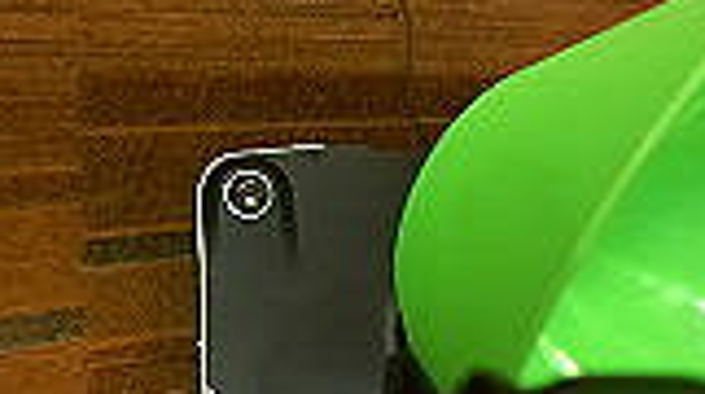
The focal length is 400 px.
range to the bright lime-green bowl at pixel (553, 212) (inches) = 3.1
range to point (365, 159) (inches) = 18.9
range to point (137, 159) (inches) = 27.1
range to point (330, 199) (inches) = 17.9
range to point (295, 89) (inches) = 30.8
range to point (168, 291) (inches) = 26.1
